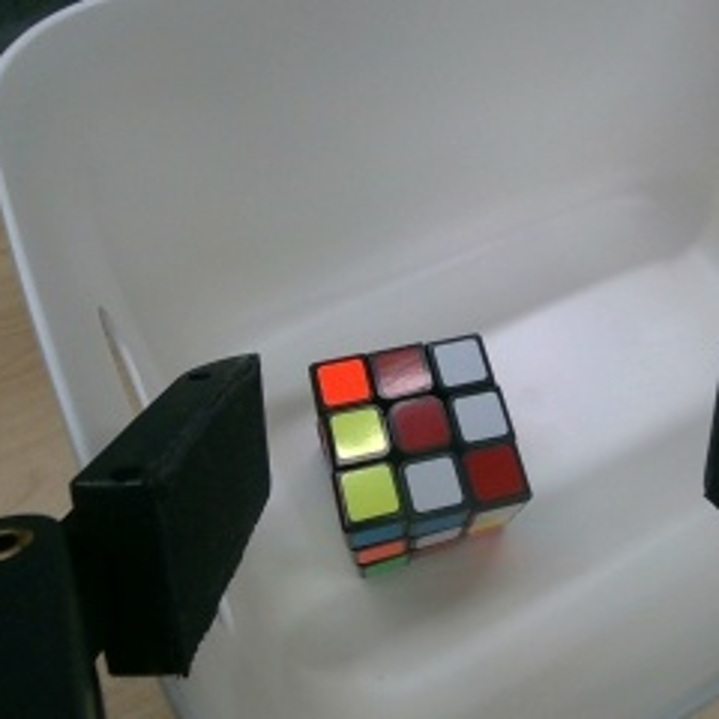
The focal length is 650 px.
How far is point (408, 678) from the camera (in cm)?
21.5
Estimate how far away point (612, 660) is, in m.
0.22
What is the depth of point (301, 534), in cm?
23.5
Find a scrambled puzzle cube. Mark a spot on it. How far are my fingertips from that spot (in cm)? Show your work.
Where the fingertips would meet: at (481, 403), depth ≈ 11.4 cm
Scrambled puzzle cube: at (432, 486), depth ≈ 18.7 cm
Forward = object depth - fingertip depth = 18.7 - 11.4 = 7.3 cm
Right of the fingertips ≈ -0.8 cm
Down from the fingertips ≈ 2.9 cm
Total distance = √(forward² + right² + down²) = √(7.3² + (-0.8)² + 2.9²) = 7.9 cm
